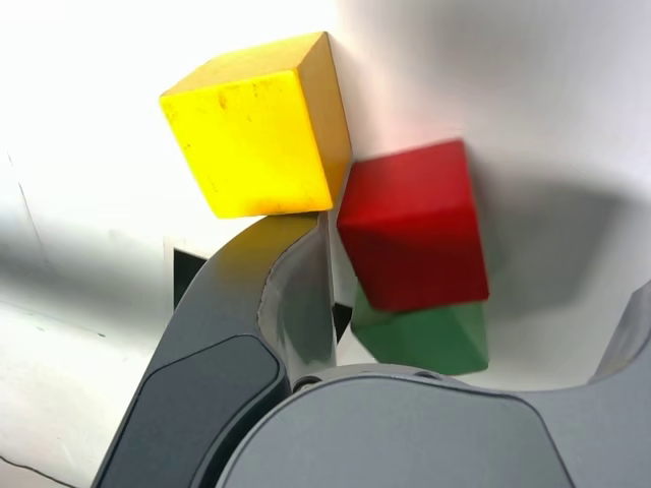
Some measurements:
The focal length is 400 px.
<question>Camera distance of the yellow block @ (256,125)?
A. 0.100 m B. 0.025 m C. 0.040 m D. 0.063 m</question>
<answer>A</answer>
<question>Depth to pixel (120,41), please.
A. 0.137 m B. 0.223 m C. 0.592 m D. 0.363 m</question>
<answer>A</answer>
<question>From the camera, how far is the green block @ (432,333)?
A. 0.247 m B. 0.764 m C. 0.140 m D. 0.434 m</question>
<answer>C</answer>
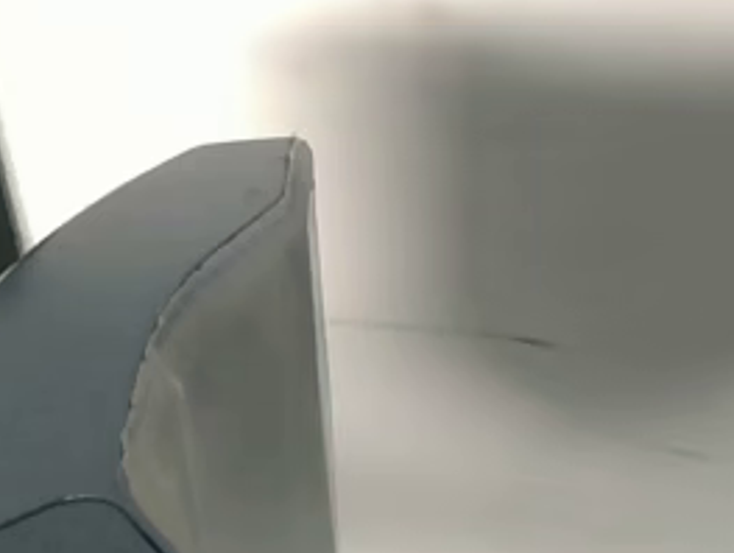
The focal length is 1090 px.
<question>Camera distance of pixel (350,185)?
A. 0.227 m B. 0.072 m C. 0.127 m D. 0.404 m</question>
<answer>A</answer>
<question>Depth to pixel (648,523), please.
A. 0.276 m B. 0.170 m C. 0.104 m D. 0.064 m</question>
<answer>A</answer>
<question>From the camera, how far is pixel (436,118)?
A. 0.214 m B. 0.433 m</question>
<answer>A</answer>
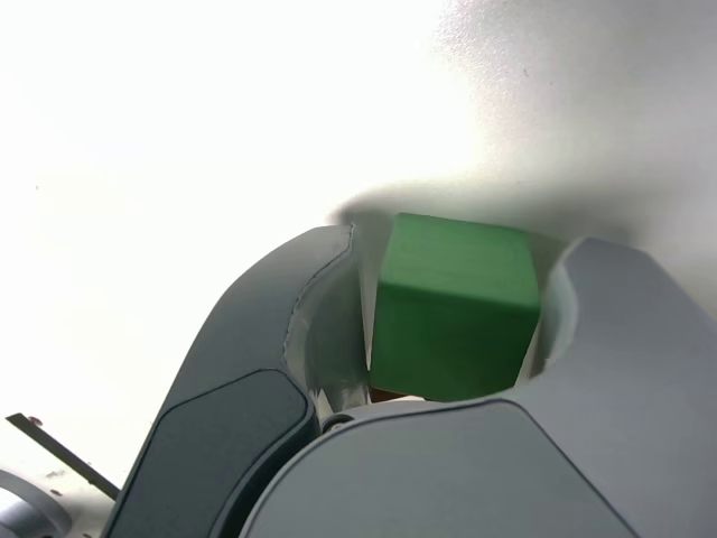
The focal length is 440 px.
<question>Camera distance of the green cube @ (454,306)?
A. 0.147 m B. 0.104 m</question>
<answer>B</answer>
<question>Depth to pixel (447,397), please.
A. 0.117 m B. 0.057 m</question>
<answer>A</answer>
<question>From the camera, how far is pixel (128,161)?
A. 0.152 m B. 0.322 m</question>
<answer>A</answer>
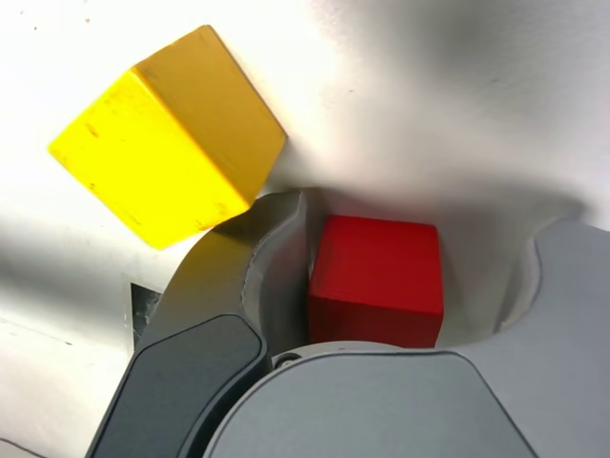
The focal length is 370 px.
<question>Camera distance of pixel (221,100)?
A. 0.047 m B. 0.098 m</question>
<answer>B</answer>
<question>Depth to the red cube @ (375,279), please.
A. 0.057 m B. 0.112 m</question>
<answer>B</answer>
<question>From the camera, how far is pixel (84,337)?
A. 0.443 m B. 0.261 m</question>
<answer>B</answer>
